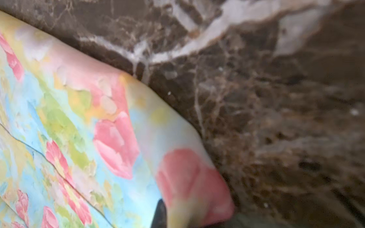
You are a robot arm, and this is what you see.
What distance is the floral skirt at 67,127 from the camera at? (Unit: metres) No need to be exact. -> Approx. 0.14 m
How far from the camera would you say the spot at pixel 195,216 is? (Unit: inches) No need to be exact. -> Approx. 3 in
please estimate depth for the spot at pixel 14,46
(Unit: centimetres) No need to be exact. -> Approx. 13 cm
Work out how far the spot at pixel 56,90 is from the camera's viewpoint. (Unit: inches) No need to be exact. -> Approx. 5 in
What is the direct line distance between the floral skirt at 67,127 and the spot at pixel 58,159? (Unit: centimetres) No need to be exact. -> Approx. 4 cm
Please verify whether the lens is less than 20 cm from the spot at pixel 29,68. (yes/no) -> Yes
